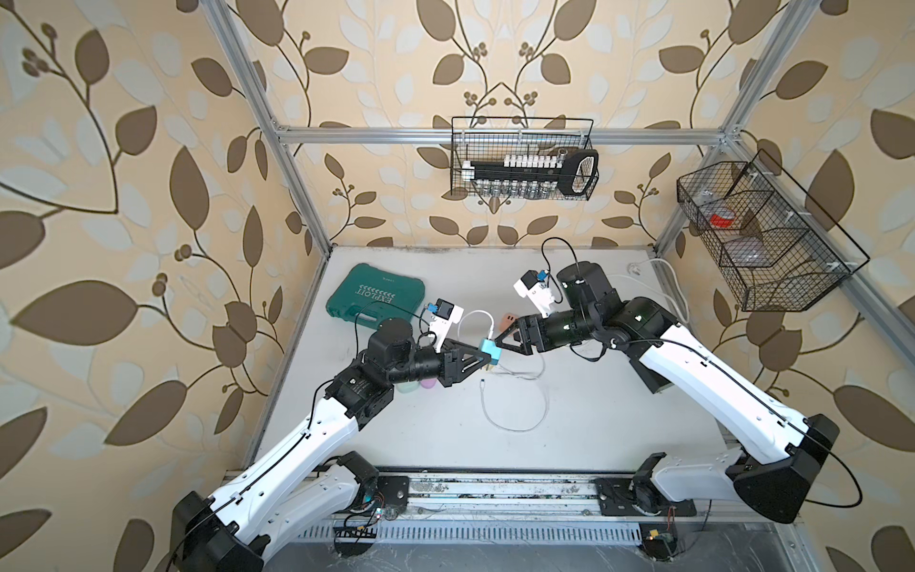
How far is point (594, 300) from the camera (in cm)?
52.8
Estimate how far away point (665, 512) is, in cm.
72.7
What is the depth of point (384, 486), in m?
0.758
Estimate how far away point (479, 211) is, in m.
1.147
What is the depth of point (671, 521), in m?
0.718
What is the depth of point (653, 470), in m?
0.648
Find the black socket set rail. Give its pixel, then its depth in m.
(491, 179), 0.869 m
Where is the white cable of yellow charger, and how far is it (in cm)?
(544, 385), 91.6 cm
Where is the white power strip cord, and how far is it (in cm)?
(634, 268), 113.1 cm
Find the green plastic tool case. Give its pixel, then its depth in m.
(367, 296), 1.040 m
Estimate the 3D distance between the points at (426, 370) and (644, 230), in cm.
96.0
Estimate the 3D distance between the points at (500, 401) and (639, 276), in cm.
62.8
